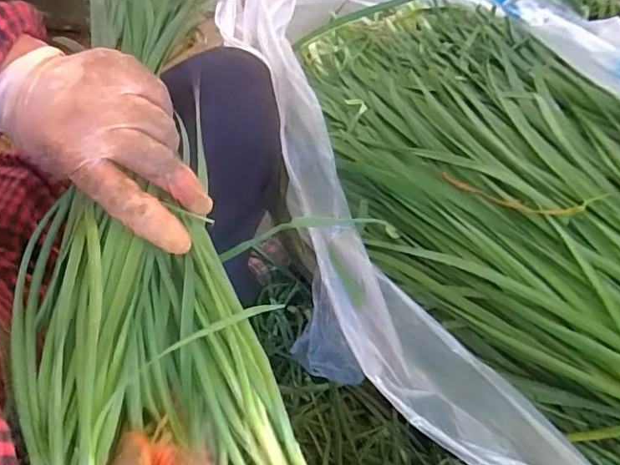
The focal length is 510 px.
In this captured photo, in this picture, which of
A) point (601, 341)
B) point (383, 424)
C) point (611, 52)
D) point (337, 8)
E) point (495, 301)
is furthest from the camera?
point (383, 424)

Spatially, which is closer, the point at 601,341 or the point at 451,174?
the point at 601,341

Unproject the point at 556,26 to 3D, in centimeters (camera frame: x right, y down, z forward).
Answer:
(22.7, -19.5, 52.8)

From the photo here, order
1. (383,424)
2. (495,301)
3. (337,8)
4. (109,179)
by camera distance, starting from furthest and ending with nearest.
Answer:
(383,424)
(337,8)
(495,301)
(109,179)

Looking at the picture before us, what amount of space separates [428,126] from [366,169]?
70mm

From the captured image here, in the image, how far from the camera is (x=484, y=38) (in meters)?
0.61

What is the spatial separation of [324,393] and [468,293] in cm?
30.6

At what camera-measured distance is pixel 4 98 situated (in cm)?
29.7

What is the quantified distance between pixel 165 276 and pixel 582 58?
44.9 centimetres

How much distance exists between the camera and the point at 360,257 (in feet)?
1.46

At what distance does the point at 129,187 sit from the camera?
0.27m

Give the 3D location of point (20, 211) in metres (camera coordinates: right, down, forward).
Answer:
(-0.232, -0.017, 0.377)

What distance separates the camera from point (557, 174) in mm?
473

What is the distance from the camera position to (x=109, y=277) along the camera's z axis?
0.27 m

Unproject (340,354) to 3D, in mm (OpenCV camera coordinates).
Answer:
(28, 124, 523)

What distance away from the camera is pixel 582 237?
1.435ft

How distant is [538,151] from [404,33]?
218mm

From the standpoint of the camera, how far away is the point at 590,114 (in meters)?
0.53

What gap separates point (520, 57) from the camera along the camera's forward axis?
1.942ft

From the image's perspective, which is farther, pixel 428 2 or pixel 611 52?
pixel 428 2

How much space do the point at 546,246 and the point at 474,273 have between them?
5.7cm

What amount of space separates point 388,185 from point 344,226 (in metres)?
0.10

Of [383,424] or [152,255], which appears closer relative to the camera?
[152,255]
